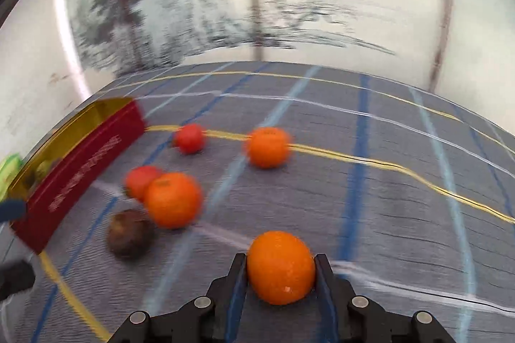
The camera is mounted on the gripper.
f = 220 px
Q1. In this frame rotated by 180 degrees, is the orange seen at x=280, y=262 to the right or left of the dark fruit seen at x=130, y=231?
A1. Left.

Q2. If you swept your gaze across the photo from one side edge to the other, which edge, right or left, should you start from to reach the dark fruit seen at x=130, y=231 as late as possible?
A2. Right.

